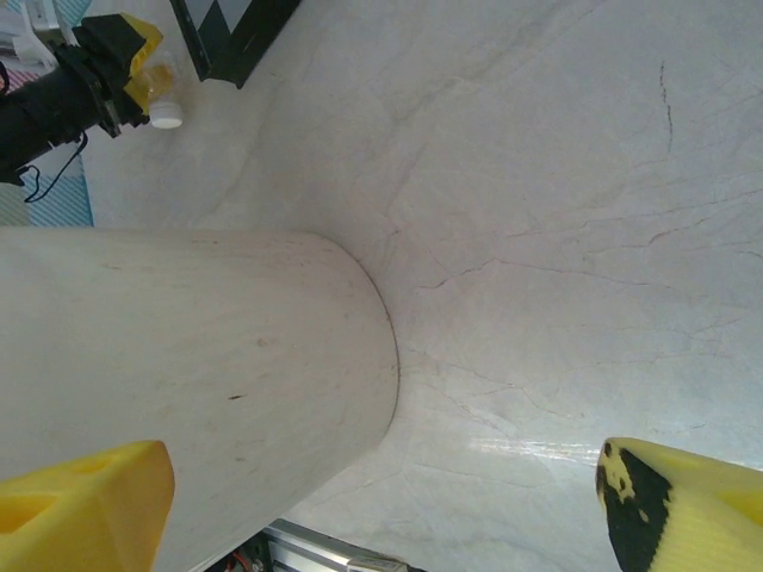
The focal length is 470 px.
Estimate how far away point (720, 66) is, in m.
0.217
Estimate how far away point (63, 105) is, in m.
0.437
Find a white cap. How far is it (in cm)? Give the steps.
Position in the image: (165, 113)
Edges: (149, 114), (181, 114)
Size in pixels = 181 − 149 = 32 px
Physical size ≈ 3.3 cm
Distance = focal length × physical size / size in pixels = 470 × 3.3 / 32 = 48.5 cm
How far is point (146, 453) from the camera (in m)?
0.085
